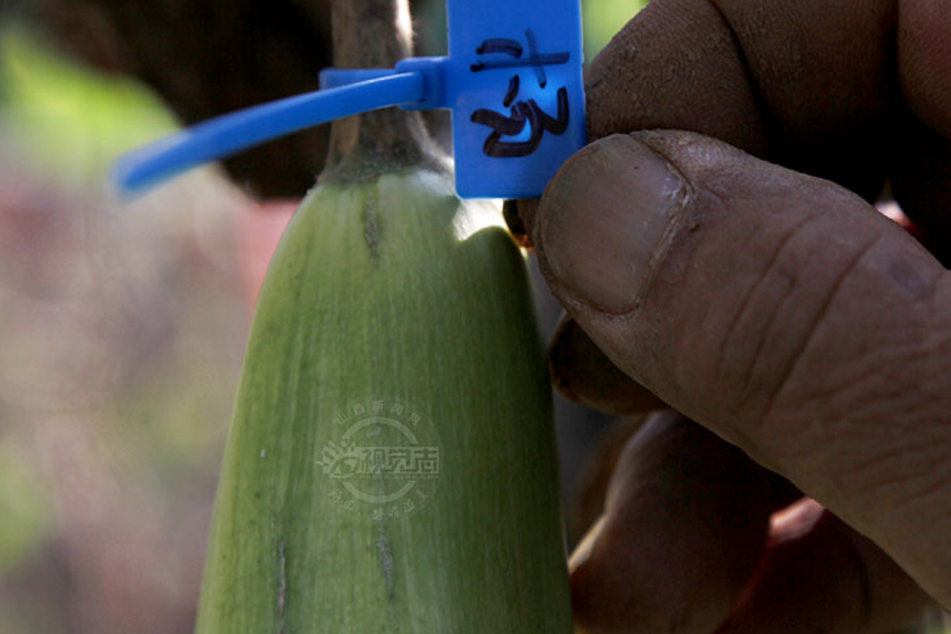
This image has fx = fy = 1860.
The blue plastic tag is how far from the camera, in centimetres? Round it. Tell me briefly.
It's about 20 centimeters away.
